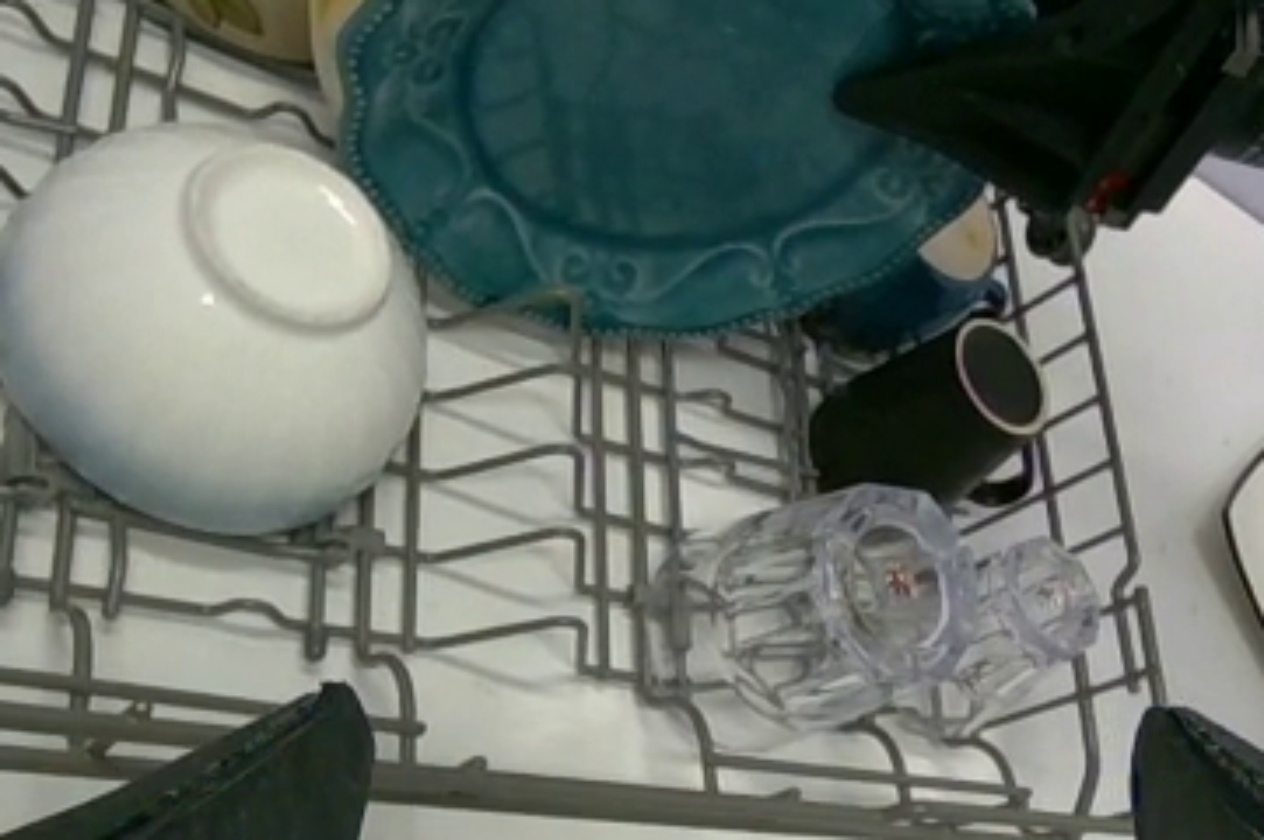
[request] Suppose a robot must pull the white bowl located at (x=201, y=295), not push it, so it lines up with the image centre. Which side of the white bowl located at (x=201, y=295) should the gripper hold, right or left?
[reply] right
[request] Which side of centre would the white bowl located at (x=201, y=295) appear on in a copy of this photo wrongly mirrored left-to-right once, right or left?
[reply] right
